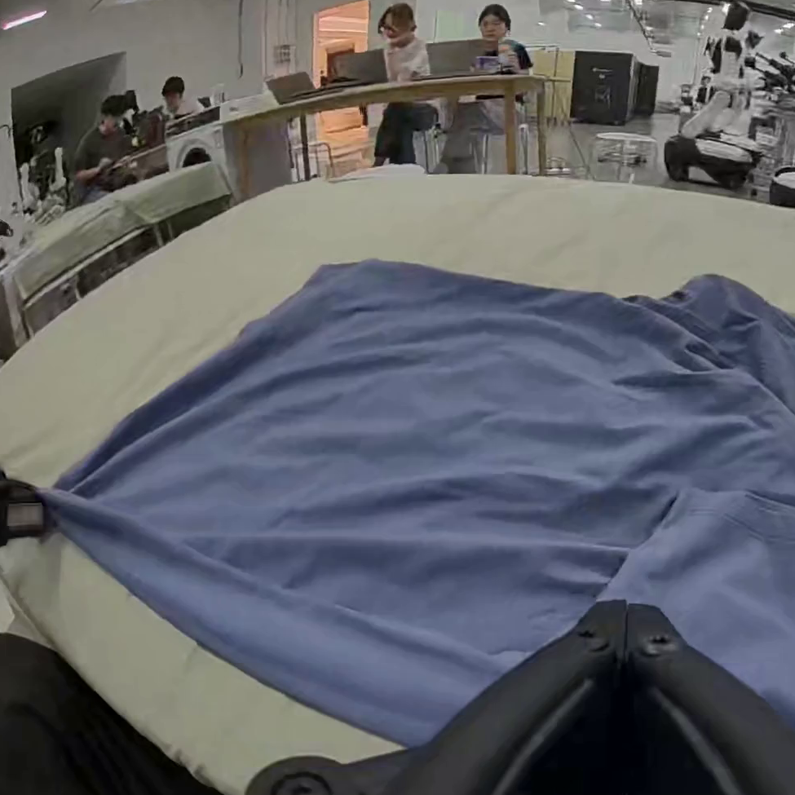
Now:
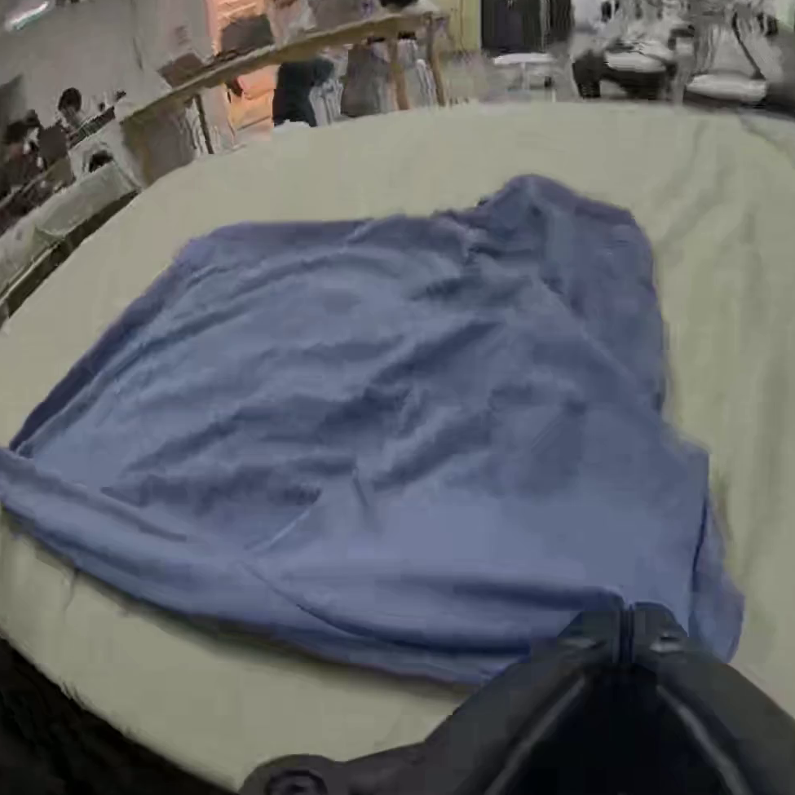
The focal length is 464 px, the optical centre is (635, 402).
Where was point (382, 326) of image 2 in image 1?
[611, 411]
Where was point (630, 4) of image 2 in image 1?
[725, 94]
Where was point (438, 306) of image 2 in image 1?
[660, 398]
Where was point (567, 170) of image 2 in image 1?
[728, 269]
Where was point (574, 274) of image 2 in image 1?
[791, 387]
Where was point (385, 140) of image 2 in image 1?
[533, 207]
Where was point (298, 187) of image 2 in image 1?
[445, 235]
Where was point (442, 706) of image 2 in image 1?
out of view
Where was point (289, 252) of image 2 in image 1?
[462, 305]
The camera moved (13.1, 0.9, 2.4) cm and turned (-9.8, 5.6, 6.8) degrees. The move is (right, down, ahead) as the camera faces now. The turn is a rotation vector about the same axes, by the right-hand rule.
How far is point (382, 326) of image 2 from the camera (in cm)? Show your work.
Same point in image 1: (611, 411)
Lens distortion: too large to triangulate
Depth ≈ 30.3 cm
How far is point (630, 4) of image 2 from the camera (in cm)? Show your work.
Same point in image 1: (725, 94)
Lens distortion: too large to triangulate
Depth ≈ 261.5 cm
